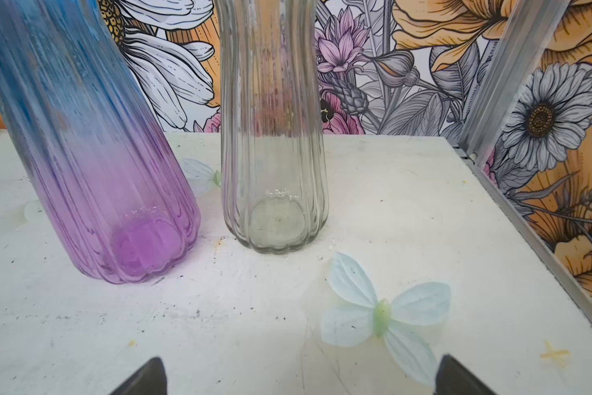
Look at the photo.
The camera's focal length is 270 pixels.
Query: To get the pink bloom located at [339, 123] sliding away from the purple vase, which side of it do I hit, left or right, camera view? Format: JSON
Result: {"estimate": "left"}
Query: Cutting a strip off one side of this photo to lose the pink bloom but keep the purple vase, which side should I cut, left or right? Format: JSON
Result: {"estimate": "right"}
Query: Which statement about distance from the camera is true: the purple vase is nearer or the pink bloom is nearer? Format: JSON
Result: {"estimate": "the purple vase is nearer"}
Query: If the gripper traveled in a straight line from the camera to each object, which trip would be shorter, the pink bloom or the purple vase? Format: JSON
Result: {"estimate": "the purple vase"}
